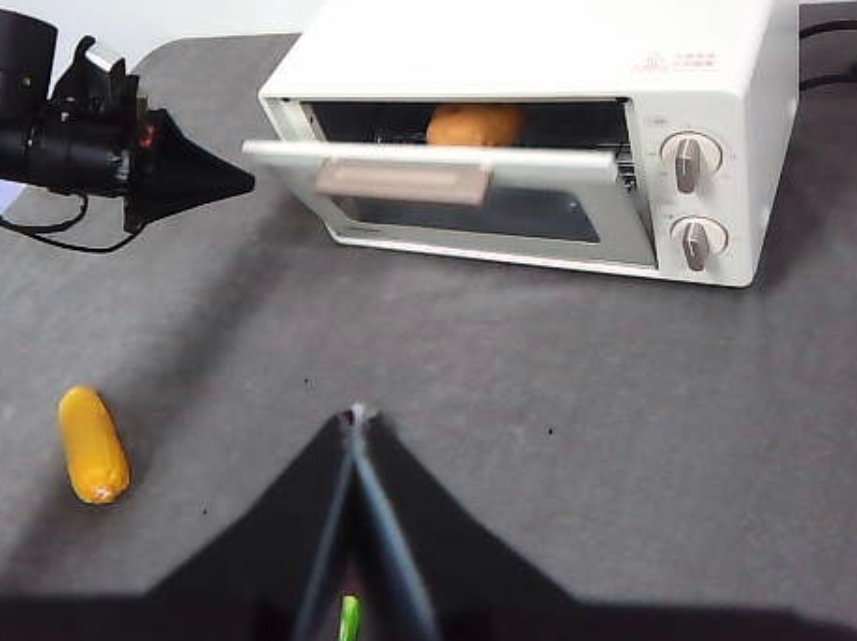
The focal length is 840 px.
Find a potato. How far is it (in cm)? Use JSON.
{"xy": [476, 124], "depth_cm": 60.4}
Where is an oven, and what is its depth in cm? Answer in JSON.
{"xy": [552, 4], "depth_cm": 61.7}
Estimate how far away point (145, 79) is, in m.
1.19
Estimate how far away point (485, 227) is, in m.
0.69
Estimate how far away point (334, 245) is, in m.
0.83
